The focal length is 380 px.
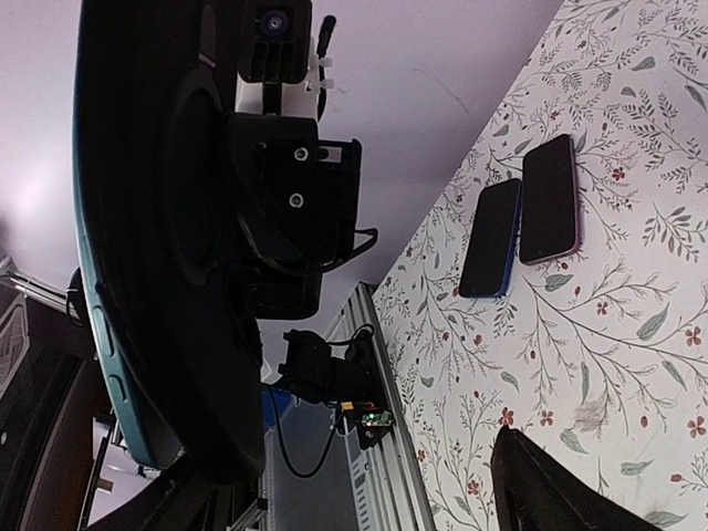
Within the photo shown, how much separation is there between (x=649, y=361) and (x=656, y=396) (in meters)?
0.027

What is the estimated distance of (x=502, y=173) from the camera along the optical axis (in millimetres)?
446

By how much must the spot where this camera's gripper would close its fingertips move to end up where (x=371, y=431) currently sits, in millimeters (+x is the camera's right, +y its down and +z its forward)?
(19, 175, 384)

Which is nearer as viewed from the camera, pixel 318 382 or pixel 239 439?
pixel 239 439

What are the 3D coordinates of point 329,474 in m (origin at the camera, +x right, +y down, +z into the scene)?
(-0.044, 0.343, 0.552)

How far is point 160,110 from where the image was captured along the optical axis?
0.193ft

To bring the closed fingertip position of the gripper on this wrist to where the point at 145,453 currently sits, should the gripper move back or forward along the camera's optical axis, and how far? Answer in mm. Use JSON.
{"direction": "back", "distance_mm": 25}

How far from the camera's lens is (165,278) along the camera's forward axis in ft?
0.214

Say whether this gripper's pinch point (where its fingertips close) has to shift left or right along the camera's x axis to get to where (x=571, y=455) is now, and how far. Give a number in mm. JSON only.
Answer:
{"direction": "right", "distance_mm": 169}

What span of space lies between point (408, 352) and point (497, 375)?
0.551ft

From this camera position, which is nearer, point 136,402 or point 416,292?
point 136,402

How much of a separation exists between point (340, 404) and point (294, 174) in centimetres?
43.0

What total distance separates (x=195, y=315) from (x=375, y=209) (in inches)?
23.17

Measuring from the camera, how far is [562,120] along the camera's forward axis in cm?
37.2

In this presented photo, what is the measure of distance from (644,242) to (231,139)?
12.04 inches

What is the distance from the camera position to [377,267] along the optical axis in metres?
0.716

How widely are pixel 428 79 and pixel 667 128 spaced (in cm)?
37.9

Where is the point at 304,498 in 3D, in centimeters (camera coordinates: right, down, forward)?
(-9.3, 42.5, 59.1)

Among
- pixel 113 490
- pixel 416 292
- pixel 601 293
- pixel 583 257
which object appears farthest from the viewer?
pixel 113 490

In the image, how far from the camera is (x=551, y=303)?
0.317 m

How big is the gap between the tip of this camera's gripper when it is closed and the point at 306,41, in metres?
0.187

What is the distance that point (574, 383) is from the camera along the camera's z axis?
0.265 meters

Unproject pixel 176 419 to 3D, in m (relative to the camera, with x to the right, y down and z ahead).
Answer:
(-0.035, 0.031, 0.064)

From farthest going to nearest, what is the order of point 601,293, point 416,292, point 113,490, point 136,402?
point 113,490, point 416,292, point 601,293, point 136,402

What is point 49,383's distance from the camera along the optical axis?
346.5 cm

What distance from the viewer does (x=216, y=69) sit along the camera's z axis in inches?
3.38
